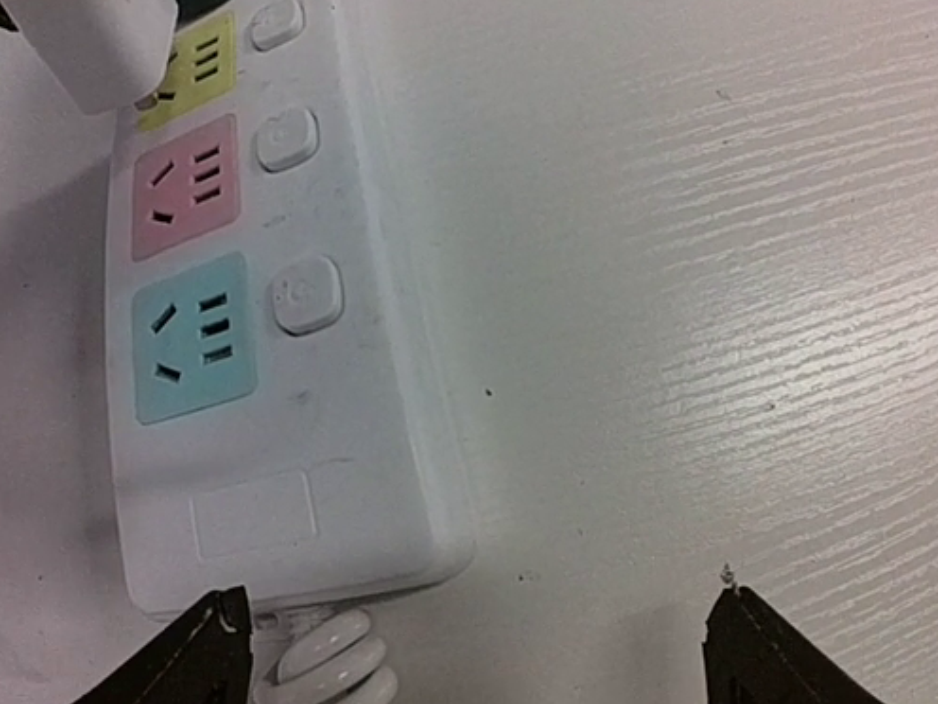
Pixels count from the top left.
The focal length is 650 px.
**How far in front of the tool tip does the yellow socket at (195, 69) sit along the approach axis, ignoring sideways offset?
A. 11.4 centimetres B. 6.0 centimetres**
A

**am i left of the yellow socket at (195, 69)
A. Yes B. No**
B

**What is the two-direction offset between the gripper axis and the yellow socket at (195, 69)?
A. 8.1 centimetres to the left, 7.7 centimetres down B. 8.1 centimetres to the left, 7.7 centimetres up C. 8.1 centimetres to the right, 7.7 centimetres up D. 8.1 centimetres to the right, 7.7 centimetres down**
B

